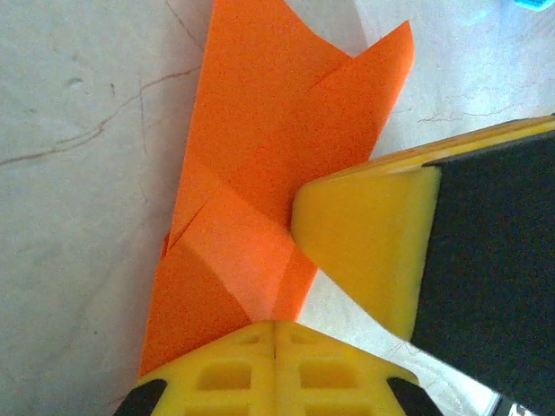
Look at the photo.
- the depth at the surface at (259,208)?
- 3.3 inches
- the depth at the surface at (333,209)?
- 3.0 inches
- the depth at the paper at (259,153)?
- 3.2 inches
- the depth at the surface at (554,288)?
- 1.7 inches
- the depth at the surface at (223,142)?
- 3.0 inches
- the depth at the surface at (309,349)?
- 2.9 inches
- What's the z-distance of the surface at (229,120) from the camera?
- 3.0 inches
